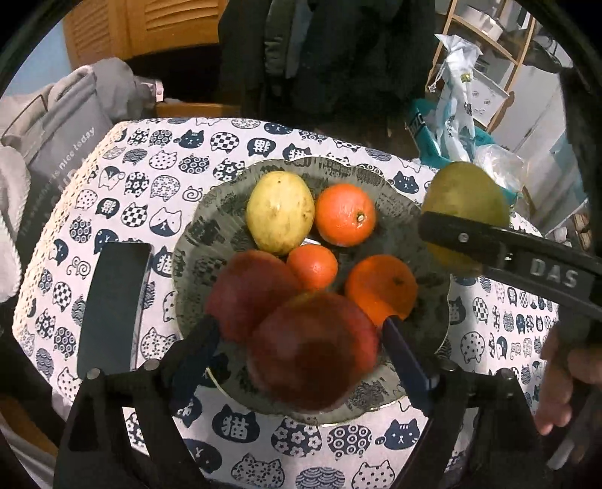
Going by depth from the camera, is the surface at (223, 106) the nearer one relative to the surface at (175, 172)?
no

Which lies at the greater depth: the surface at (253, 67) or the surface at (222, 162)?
the surface at (253, 67)

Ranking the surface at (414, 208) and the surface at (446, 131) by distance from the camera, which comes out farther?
the surface at (446, 131)

